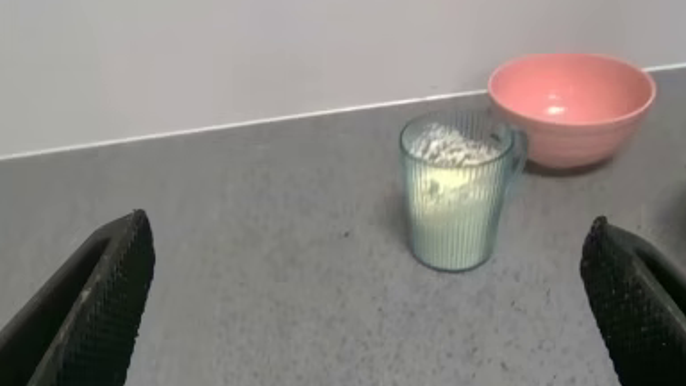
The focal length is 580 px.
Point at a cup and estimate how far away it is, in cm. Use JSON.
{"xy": [456, 190], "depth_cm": 41.4}
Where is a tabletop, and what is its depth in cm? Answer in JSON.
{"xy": [292, 351], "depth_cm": 43.6}
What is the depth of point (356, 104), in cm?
70.7
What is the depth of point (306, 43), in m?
0.657
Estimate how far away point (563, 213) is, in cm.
51.3
